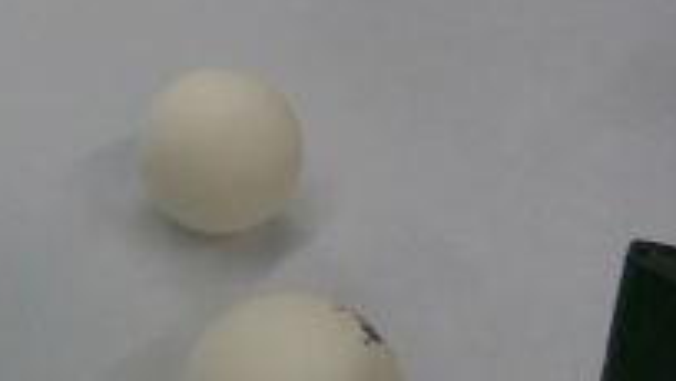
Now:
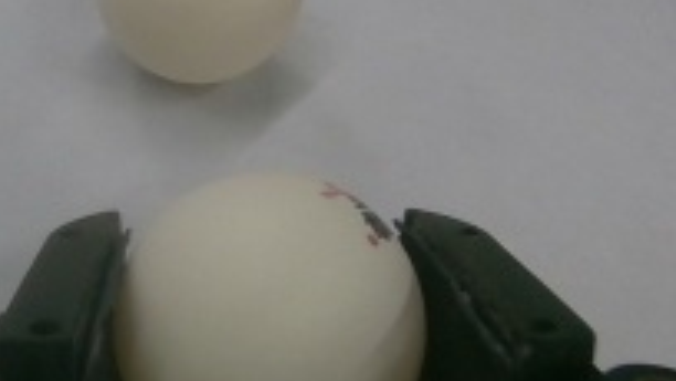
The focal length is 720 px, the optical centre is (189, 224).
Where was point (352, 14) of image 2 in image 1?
[345, 181]
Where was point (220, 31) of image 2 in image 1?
[236, 193]
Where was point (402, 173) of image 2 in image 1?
[383, 306]
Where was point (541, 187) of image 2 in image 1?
[503, 320]
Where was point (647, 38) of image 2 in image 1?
[593, 201]
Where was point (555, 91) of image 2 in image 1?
[514, 243]
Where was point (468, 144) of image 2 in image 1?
[441, 284]
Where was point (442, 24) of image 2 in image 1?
[419, 190]
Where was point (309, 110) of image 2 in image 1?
[309, 256]
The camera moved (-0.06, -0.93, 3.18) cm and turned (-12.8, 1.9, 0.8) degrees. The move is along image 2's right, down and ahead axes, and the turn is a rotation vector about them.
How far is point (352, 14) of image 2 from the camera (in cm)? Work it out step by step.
Match in image 1: (345, 181)
Lens distortion: small
Without the rotation = (345, 181) rotated by (12.8, -1.9, -0.8) degrees = (324, 13)
Parallax in x = 324 − 352 = -28 px
Pixels from centre = 324 − 189 = 135 px
Depth = (focal length × move right − pixels from centre × move ahead) / parallax = (720 × (-0.06) − 135 × 3.18) / (-28) = (-43.2 − 429.3) / (-28) = -472.5 / (-28) = 16.9 cm
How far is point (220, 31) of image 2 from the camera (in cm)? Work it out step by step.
Match in image 1: (236, 193)
Lens distortion: small
Without the rotation = (236, 193) rotated by (12.8, -1.9, -0.8) degrees = (212, 27)
Parallax in x = 212 − 220 = -8 px, too small to triangulate
Estimated depth ≈ 12.2 cm
